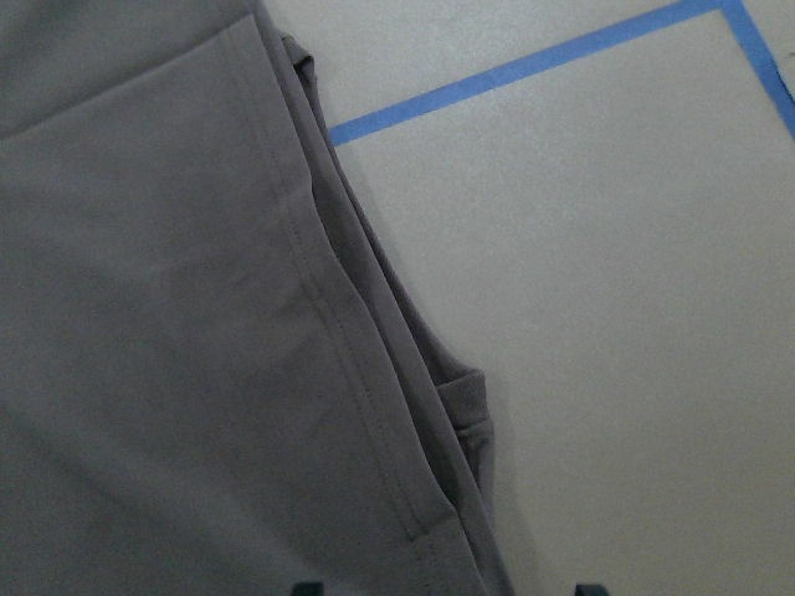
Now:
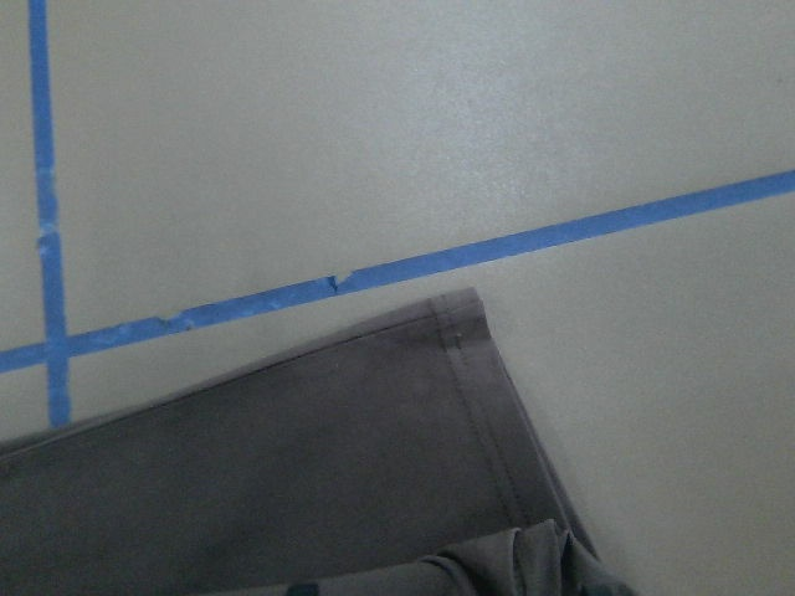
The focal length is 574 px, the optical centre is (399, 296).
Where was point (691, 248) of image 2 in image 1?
[508, 114]
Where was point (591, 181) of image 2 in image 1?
[412, 62]
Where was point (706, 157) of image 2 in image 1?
[526, 21]
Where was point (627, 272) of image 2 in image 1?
[445, 145]
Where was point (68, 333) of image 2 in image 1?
out of view
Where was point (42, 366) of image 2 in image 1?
out of view
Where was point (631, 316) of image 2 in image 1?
[448, 186]
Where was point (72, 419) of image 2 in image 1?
out of view
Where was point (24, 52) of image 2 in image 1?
out of view
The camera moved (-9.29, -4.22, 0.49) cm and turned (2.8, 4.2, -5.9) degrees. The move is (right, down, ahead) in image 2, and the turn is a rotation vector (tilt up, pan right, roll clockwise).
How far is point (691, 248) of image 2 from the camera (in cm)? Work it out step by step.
Same point in image 1: (508, 114)
Lens distortion: small
Corrected for the turn = (508, 114) rotated by (-2.8, -4.2, 5.9) degrees = (480, 156)
Disparity in x = 480 - 691 = -211 px
Pixels from centre = 480 - 399 = 81 px
Depth = (focal length * move right - pixels from centre * move ahead) / disparity = (574 * (-9.29) - 81 * 0.49) / (-211) = (-5332.46 - 39.69) / (-211) = -5372.15 / (-211) = 25.5 cm
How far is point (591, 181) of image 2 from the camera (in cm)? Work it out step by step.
Same point in image 1: (412, 62)
Lens distortion: small
Corrected for the turn = (412, 62) rotated by (-2.8, -4.2, 5.9) degrees = (392, 95)
Disparity in x = 392 - 591 = -199 px
Pixels from centre = 392 - 399 = -7 px
Depth = (focal length * move right - pixels from centre * move ahead) / disparity = (574 * (-9.29) - (-7) * 0.49) / (-199) = (-5332.46 - (-3.43)) / (-199) = -5329.03 / (-199) = 26.8 cm
